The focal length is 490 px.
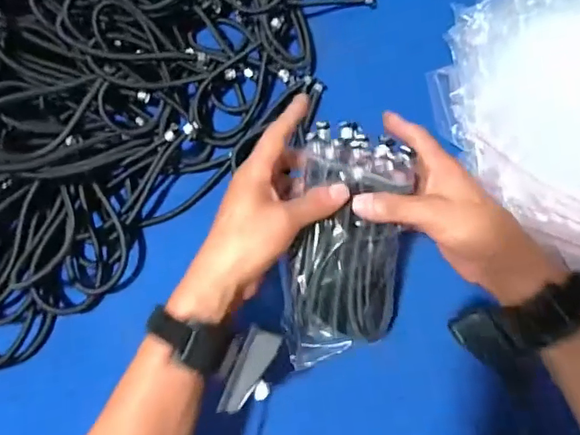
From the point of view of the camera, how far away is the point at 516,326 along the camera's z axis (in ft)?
1.212

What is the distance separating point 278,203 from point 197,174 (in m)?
0.239

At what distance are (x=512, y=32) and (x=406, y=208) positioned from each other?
1.053 ft

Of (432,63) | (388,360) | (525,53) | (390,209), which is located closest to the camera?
(390,209)

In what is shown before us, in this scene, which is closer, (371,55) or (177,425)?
(177,425)

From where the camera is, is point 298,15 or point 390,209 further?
point 298,15

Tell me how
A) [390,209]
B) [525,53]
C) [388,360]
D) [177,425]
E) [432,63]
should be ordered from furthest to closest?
[432,63]
[525,53]
[388,360]
[390,209]
[177,425]

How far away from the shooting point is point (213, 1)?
0.646m

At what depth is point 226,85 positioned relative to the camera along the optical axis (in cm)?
63.0

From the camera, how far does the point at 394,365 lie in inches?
19.92

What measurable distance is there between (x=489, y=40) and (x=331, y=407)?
446 mm

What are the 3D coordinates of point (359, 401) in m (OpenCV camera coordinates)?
(0.071, 0.187, 0.502)

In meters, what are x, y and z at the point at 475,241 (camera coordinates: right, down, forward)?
(0.141, 0.018, 0.376)

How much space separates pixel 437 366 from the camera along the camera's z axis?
19.47 inches

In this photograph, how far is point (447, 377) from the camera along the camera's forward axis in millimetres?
490

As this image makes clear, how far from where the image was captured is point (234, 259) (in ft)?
1.160

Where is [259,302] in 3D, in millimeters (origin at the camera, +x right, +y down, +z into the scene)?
(-27, 74, 433)

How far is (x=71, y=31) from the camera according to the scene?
55.6 centimetres

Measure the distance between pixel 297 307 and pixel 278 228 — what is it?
8.9 cm

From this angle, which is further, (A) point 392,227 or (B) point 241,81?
(B) point 241,81

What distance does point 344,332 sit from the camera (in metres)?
0.427

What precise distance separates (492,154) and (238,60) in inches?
12.33

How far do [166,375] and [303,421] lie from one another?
20.2 centimetres
